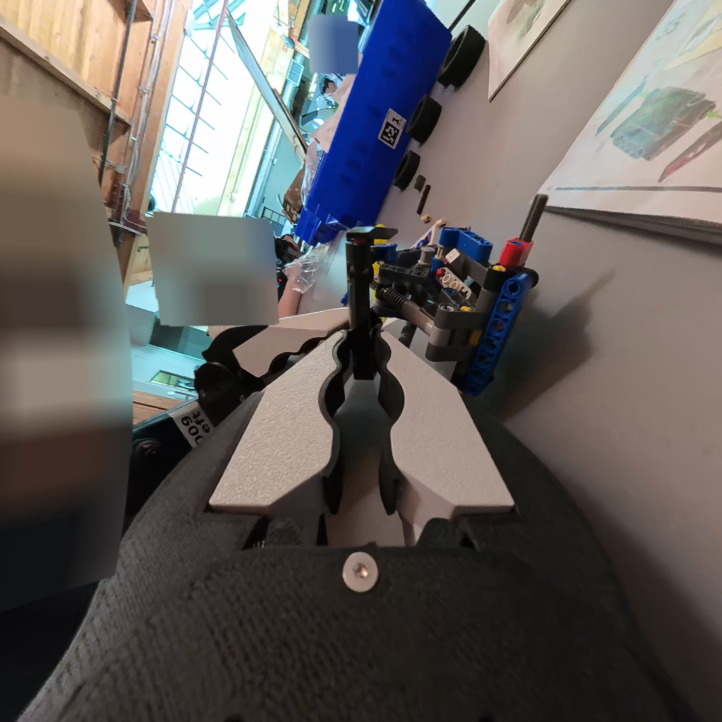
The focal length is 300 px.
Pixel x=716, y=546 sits 7.3 cm from the camera.
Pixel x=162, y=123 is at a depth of 426.2 cm.
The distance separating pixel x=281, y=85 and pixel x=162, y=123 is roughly 199.3 cm.
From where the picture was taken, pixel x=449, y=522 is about 6.1 cm away.
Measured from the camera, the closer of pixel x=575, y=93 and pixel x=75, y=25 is pixel x=575, y=93.
